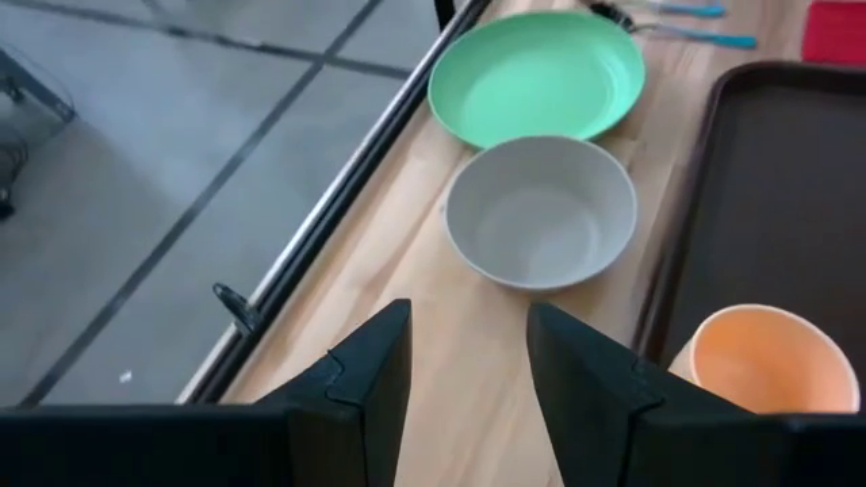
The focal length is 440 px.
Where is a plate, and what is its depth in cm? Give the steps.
Location: (539, 75)
Opposite edges: (429, 86), (644, 69)
Span in pixels = √((644 − 429)² + (86 − 69)²) = 216 px
Actual span ≈ 25.2 cm
Distance from the camera = focal length × actual span / span in pixels = 440 × 25.2 / 216 = 51.3 cm
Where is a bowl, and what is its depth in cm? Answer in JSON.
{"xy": [543, 198], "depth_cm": 46.8}
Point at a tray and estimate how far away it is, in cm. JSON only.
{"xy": [765, 248], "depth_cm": 39.6}
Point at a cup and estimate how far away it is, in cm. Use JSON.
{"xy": [759, 356], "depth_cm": 31.5}
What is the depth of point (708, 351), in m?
0.322
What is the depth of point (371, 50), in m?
2.202
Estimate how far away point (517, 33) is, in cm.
58.8
